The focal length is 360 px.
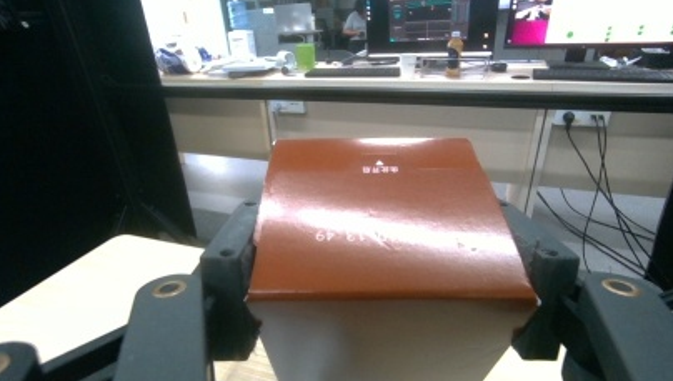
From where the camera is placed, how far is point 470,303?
6.7 centimetres

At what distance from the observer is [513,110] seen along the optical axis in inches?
53.79

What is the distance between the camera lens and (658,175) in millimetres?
1272

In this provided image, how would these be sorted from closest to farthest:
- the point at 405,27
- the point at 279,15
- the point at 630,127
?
the point at 630,127 → the point at 405,27 → the point at 279,15

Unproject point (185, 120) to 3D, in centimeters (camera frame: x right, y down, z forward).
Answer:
(-76.5, -35.5, 184.8)

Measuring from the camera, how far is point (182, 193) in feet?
4.945

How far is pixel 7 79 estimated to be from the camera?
3.744 ft

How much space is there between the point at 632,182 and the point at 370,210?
5.376ft

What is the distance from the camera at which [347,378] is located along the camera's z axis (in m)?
0.092

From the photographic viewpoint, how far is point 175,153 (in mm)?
1425

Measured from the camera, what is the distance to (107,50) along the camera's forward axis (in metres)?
1.294

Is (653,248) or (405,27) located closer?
(653,248)

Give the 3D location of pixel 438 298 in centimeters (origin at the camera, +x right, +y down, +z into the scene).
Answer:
(1.9, 2.0, 6.6)

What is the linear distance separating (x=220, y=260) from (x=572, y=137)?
1.541 metres

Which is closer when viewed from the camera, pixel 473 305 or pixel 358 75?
pixel 473 305

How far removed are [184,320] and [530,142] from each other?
155.7 centimetres

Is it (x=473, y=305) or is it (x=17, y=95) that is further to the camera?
(x=17, y=95)

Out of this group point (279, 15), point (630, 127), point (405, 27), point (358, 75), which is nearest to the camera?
point (630, 127)

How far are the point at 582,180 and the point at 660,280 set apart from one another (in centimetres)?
42.0

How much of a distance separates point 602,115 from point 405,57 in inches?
28.75

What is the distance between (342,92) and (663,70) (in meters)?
1.215

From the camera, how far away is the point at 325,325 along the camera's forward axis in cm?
7.3

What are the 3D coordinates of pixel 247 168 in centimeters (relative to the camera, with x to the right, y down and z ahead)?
(-61.4, -14.9, 251.0)
